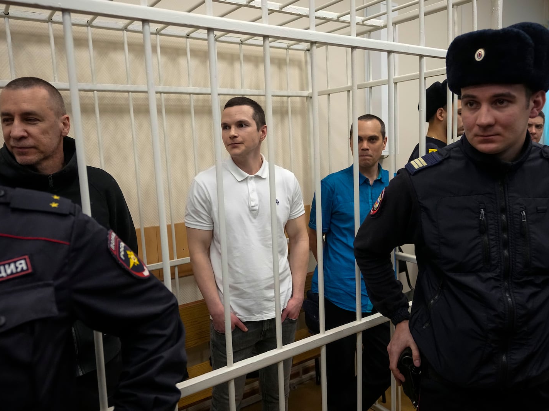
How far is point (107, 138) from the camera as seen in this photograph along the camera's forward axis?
2.14 metres

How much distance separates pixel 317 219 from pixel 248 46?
177cm

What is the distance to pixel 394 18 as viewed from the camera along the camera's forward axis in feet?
7.04

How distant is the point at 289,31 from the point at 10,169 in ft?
2.98

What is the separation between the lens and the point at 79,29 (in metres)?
2.01

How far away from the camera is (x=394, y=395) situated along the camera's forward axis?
1629 mm

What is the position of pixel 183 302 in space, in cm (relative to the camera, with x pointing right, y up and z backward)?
(-59, -62, -246)

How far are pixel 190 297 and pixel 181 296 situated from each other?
0.06 m

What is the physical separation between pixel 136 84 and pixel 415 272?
104 inches

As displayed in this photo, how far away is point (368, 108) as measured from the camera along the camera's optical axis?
107 inches

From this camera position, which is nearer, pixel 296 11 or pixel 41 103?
pixel 41 103

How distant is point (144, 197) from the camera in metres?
2.29

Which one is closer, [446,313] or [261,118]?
[446,313]

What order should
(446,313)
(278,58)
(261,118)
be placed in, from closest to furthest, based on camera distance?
(446,313), (261,118), (278,58)

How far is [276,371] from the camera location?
1.80 meters

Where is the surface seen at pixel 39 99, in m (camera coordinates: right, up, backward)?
(-0.74, 0.33, -1.21)

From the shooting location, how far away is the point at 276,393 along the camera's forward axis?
1781 millimetres

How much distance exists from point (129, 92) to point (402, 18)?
5.09 feet

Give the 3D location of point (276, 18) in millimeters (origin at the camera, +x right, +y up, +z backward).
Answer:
(17, 1337, -2728)

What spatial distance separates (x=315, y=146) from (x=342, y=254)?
1.06m

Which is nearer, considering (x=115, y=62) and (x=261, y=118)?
(x=261, y=118)

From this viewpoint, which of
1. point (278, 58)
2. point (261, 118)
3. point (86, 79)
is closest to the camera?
point (261, 118)

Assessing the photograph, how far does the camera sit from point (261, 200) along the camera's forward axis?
65.2 inches
